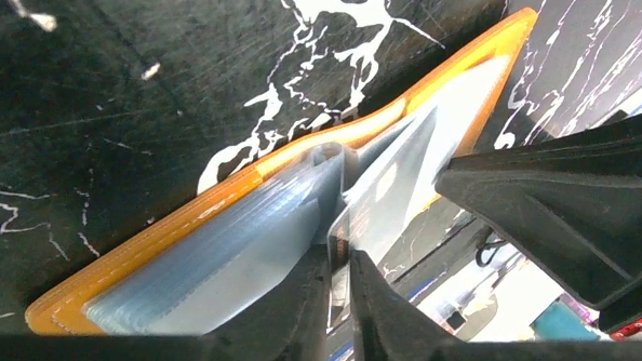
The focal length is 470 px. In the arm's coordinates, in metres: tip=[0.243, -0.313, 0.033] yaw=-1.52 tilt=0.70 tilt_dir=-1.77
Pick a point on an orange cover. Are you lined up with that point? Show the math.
Orange cover: at (54, 316)
Going straight down, the gripper lands at: (306, 220)
Error right in the picture: about -0.066 m
Error up in the picture: about 0.043 m (measured parallel to the ground, though from here the point appears below the landing spot)
Picture right, in the arm's axes = (cos(yaw), sin(yaw)) = (cos(-1.52), sin(-1.52)) = (0.051, -0.999)
Picture up, in the arm's axes = (-sin(yaw), cos(yaw)) = (0.999, 0.051)
Move = error right * picture right + error up * picture up = -0.066 * (0.051, -0.999) + 0.043 * (0.999, 0.051) = (0.040, 0.068) m
New position = tip + move = (0.243, -0.313) + (0.040, 0.068) = (0.283, -0.245) m
Distance to move = sqrt(0.040^2 + 0.068^2) = 0.079 m
Lined up (within 0.02 m)? 0.079 >= 0.02, so no
